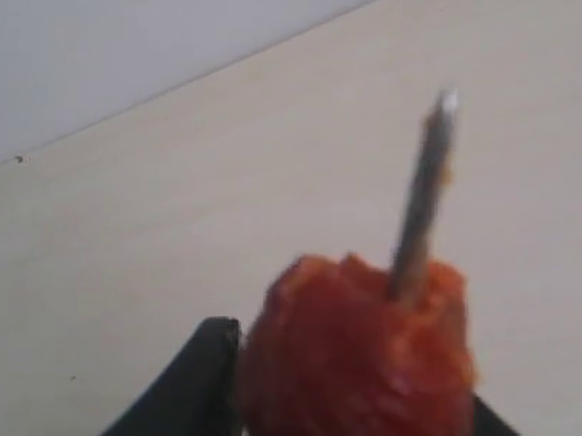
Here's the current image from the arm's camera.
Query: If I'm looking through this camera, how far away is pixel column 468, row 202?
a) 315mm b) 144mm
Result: a)
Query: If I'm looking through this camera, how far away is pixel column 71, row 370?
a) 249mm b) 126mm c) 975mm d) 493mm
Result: d)
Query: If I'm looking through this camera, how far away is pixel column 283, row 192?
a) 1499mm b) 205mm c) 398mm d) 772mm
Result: c)
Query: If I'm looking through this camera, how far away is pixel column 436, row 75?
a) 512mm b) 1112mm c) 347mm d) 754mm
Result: c)
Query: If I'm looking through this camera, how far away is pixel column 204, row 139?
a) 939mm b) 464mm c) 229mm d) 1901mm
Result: b)
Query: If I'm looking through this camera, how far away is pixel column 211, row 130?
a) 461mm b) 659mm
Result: a)
